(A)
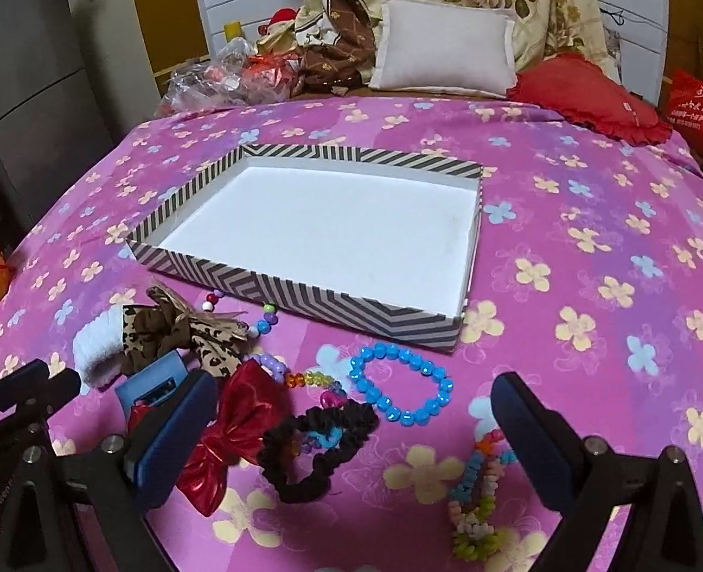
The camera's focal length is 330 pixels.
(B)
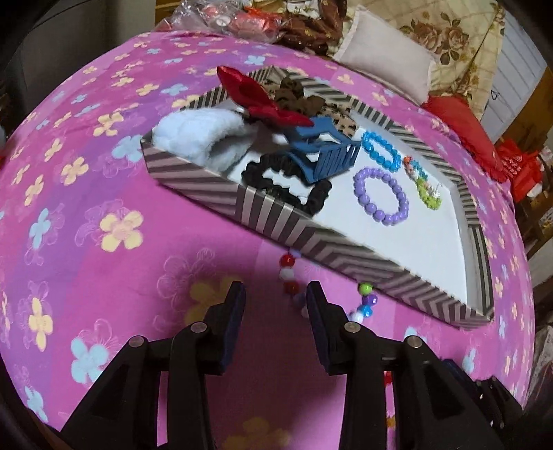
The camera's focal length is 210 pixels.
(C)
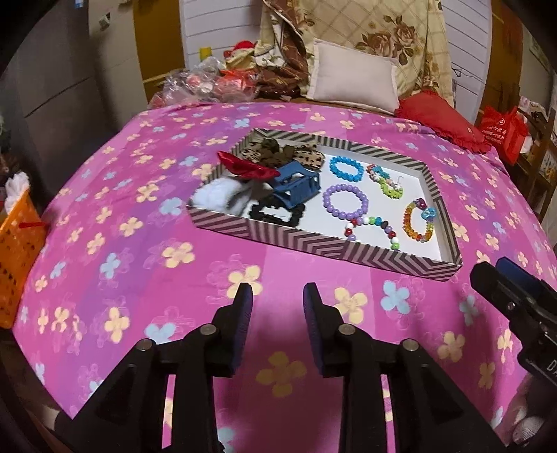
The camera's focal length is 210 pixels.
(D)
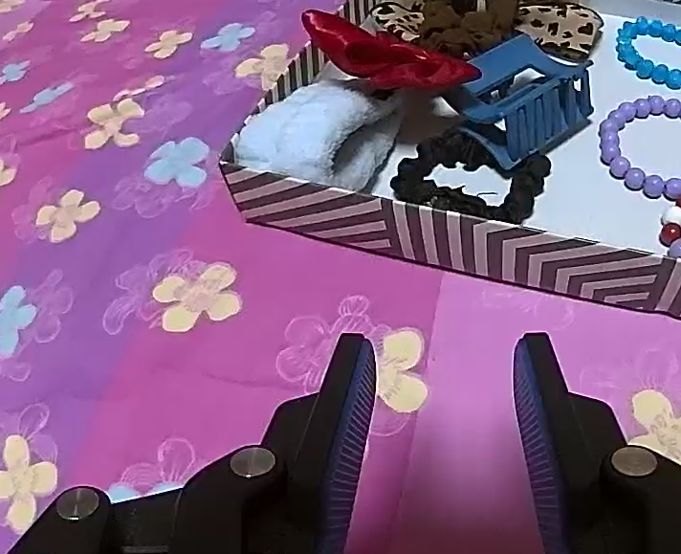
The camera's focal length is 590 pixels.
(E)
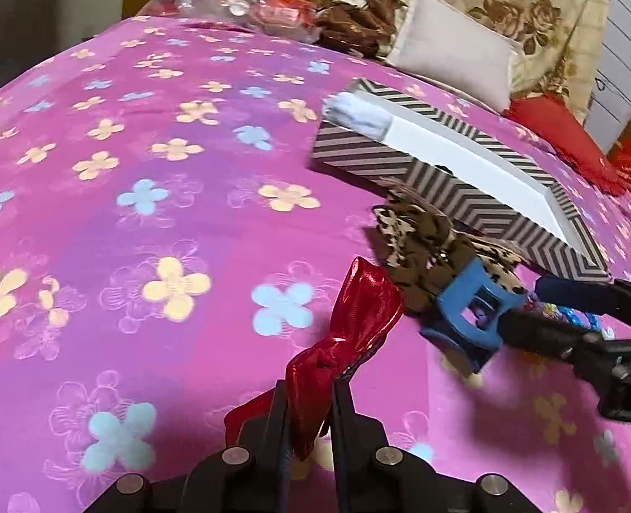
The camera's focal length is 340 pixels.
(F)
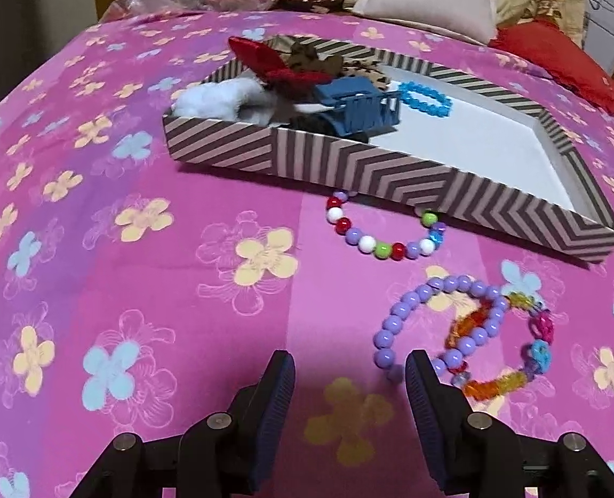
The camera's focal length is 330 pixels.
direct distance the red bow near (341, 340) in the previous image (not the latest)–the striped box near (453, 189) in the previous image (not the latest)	186 millimetres
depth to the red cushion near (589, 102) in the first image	495 millimetres
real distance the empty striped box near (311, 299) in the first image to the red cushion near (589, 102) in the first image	724 millimetres
